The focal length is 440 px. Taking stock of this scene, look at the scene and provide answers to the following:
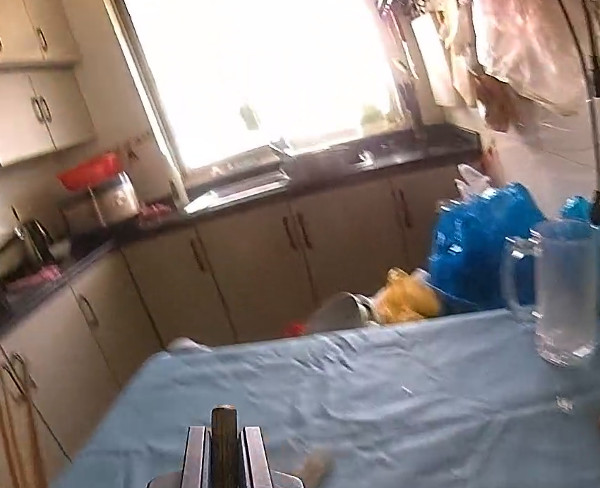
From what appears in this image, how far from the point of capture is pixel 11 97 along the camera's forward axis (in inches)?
59.14

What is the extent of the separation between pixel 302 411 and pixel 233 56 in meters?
1.92

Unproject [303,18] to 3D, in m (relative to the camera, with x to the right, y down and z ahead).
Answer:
(0.065, -1.084, 1.886)

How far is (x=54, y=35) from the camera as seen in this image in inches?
69.10

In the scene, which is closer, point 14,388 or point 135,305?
point 14,388

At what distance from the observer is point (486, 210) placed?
72.3cm

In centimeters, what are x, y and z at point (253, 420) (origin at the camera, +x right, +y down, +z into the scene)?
(-5.1, 20.5, 47.6)

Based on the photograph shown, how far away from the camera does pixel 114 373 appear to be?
1.45 meters

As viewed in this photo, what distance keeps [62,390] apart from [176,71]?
163.8cm

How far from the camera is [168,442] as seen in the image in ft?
1.51

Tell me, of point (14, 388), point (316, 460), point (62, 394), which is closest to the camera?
point (316, 460)

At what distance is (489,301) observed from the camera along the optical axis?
0.74m

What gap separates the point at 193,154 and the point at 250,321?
39.06 inches

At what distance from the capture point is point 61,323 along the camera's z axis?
48.68 inches

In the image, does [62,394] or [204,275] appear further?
[204,275]

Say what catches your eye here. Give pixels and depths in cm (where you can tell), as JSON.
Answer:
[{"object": "small wooden utensil", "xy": [312, 467], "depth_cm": 38.3}, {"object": "glass mug", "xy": [560, 299]}, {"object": "light blue cloth", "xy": [402, 417], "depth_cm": 42.5}]

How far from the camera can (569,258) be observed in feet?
1.34

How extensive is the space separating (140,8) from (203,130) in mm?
783
